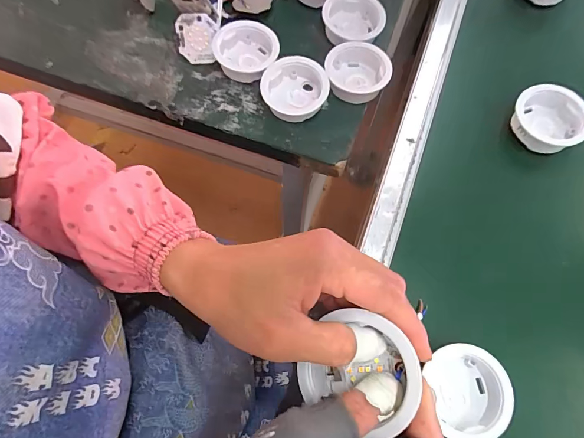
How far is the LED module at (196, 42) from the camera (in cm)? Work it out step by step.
Endpoints: (196, 12), (196, 65)
Real span ≈ 6.0 cm
Span in pixels = 65 - 12 = 53 px
Focal length ≈ 350 px
Depth = focal length · real span / span in pixels = 350 · 6.0 / 53 = 39.6 cm
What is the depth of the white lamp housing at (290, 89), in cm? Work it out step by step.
Endpoints: (259, 89), (329, 89)
Real span ≈ 7.7 cm
Span in pixels = 329 - 259 = 70 px
Depth = focal length · real span / span in pixels = 350 · 7.7 / 70 = 38.5 cm
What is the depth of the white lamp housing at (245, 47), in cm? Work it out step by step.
Endpoints: (212, 50), (279, 50)
Real span ≈ 7.7 cm
Span in pixels = 279 - 212 = 67 px
Depth = focal length · real span / span in pixels = 350 · 7.7 / 67 = 40.2 cm
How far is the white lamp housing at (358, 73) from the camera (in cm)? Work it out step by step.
Endpoints: (324, 70), (393, 70)
Real span ≈ 7.8 cm
Span in pixels = 393 - 324 = 69 px
Depth = focal length · real span / span in pixels = 350 · 7.8 / 69 = 39.6 cm
